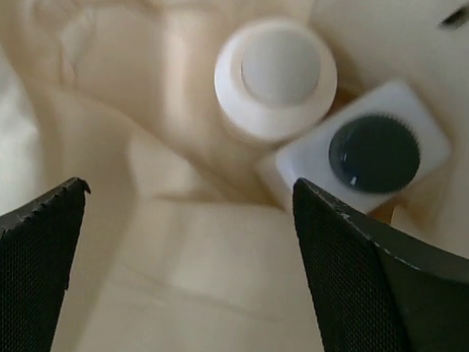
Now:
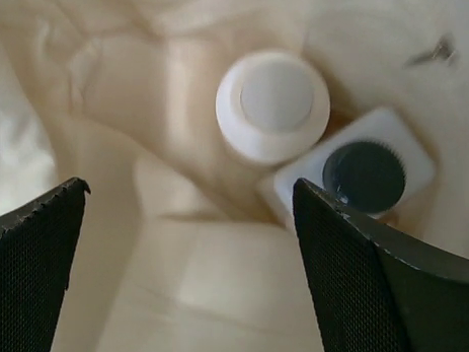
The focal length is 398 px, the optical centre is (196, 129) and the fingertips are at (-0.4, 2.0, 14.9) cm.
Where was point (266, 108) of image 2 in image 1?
[269, 79]
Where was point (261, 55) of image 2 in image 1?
[265, 23]
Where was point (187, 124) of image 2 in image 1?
[184, 100]
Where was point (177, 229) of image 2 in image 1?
[173, 211]
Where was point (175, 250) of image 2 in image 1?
[170, 231]
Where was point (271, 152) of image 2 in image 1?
[274, 128]
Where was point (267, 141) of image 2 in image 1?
[270, 115]
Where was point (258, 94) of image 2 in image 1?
[261, 65]
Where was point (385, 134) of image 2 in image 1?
[398, 108]
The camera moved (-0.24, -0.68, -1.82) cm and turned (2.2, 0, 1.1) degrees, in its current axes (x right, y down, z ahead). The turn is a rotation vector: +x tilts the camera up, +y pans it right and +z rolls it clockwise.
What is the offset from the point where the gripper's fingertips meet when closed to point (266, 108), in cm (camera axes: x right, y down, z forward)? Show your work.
Match in image 1: (269, 79)
Lens distortion: small
Without the rotation = (269, 79) rotated by (-2.2, 0, -1.1) degrees = (268, 93)
Parallax in y = 93 − 108 = -15 px
Pixels from centre = 93 − 129 = -36 px
Depth = (focal length × move down − pixels from centre × move ahead) ÷ parallax = (398 × (-0.68) − (-36) × (-1.82)) ÷ (-15) = (-270.64 − 65.52) ÷ (-15) = -336.16 ÷ (-15) = 22.4 cm
Right of the camera = (x − centre x) × depth ÷ focal length = (266 − 196) × 22.4 ÷ 398 = 3.9 cm
Down from the camera = (y − centre y) × depth ÷ focal length = (108 − 129) × 22.4 ÷ 398 = -1.2 cm
Offset = (right, down, depth) − fingertips = (3.9, -1.2, 22.4) − (-0.4, 2.0, 14.9) = (4.3, -3.2, 7.5) cm
Would the fingertips close on that exact spot? no
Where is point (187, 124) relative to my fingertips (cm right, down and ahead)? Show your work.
Match in image 1: (184, 100)
Lens distortion: small
Without the rotation = (184, 100) rotated by (-2.2, 0, -1.1) degrees = (184, 116)
Parallax in y = 116 − 124 = -8 px, too small to triangulate
Depth ≈ 34.9 cm
Right of the camera = (x − centre x) × depth ÷ focal length = (187 − 196) × 34.9 ÷ 398 = -0.8 cm
Down from the camera = (y − centre y) × depth ÷ focal length = (124 − 129) × 34.9 ÷ 398 = -0.4 cm
Offset = (right, down, depth) − fingertips = (-0.8, -0.4, 34.9) − (-0.4, 2.0, 14.9) = (-0.4, -2.4, 20.0) cm
Would the fingertips close on that exact spot? no
